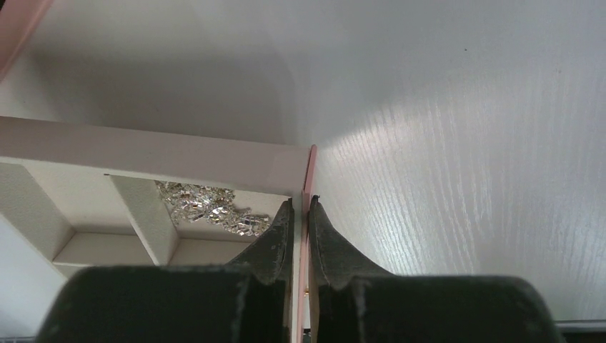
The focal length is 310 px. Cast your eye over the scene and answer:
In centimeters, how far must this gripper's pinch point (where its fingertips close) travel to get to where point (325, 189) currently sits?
3.9

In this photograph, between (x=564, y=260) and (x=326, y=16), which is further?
(x=564, y=260)

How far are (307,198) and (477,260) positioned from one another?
0.142 m

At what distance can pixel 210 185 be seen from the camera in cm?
12.6

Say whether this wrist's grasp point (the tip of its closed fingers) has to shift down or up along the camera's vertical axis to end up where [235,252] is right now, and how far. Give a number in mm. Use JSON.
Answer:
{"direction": "down", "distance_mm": 34}

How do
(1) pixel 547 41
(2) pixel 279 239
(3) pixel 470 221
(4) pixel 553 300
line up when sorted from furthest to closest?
1. (4) pixel 553 300
2. (3) pixel 470 221
3. (1) pixel 547 41
4. (2) pixel 279 239

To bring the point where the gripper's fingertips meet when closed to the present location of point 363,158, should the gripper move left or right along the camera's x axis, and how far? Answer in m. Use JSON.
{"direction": "right", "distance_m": 0.033}

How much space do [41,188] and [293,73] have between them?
16.1cm

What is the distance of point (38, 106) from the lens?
0.184 meters

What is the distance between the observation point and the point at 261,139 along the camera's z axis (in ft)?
0.565

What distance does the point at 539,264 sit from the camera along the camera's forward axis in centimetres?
19.3

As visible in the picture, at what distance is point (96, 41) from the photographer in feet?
0.502

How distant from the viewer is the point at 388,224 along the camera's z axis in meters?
0.194

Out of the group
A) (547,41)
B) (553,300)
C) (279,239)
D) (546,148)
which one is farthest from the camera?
(553,300)

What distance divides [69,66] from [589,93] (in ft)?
0.828

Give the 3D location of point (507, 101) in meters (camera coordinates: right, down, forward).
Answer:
(0.091, -0.032, 0.138)

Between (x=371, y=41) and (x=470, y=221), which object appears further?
(x=470, y=221)

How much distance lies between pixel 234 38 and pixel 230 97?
3.0 cm

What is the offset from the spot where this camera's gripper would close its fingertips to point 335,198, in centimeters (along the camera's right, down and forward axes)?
(2.0, -0.1, 3.9)

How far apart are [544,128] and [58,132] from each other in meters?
0.226

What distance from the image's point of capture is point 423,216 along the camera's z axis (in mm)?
186

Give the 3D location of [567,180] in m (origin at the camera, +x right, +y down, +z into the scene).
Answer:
(0.134, 0.005, 0.156)

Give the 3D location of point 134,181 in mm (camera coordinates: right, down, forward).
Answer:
(-86, 5, 153)

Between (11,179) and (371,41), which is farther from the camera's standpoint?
(11,179)

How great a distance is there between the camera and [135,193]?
0.509ft

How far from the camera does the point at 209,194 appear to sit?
16.8cm

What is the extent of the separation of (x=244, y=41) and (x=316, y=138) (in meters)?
0.059
